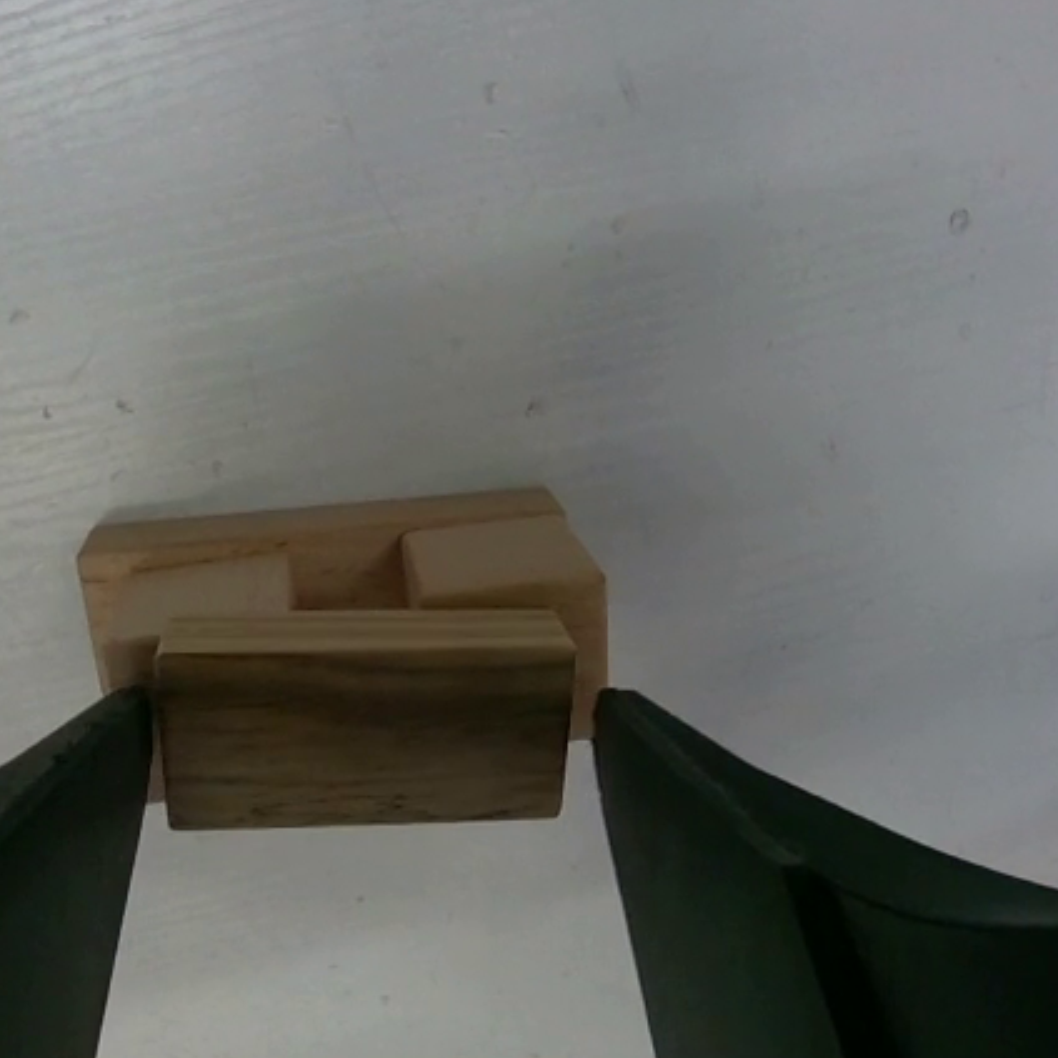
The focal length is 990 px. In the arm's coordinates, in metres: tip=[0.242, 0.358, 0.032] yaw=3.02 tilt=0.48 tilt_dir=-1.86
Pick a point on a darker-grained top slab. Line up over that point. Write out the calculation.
Darker-grained top slab: pixel (363, 761)
Spot straight below the gripper: (378, 669)
Error right in the image ≈ -0.003 m
Error up in the image ≈ -0.009 m
Image right, in the arm's axes = (cos(yaw), sin(yaw)) = (cos(3.02), sin(3.02)) = (-0.993, 0.121)
Image up, in the arm's axes = (-sin(yaw), cos(yaw)) = (-0.121, -0.993)
Move = error right × image right + error up × image up = -0.003 × (-0.993, 0.121) + (-0.009) × (-0.121, -0.993) = (0.004, 0.009) m
Target = tip + move = (0.242, 0.358) + (0.004, 0.009) = (0.246, 0.367) m
Distance to move = √(0.004² + 0.009²) = 0.010 m
Already lined up (within 0.02 m)? 0.010 < 0.02, so yes
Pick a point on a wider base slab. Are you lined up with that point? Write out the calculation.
Wider base slab: pixel (131, 561)
Spot straight below the gripper: (378, 669)
Error right in the image ≈ -0.042 m
Error up in the image ≈ 0.004 m
Image right, in the arm's axes = (cos(yaw), sin(yaw)) = (cos(3.02), sin(3.02)) = (-0.993, 0.121)
Image up, in the arm's axes = (-sin(yaw), cos(yaw)) = (-0.121, -0.993)
Move = error right × image right + error up × image up = -0.042 × (-0.993, 0.121) + 0.004 × (-0.121, -0.993) = (0.041, -0.009) m
Target = tip + move = (0.242, 0.358) + (0.041, -0.009) = (0.283, 0.349) m
Distance to move = √(0.041² + (-0.009)²) = 0.042 m
Lined up (within 0.02 m)? 0.042 ≥ 0.02, so no
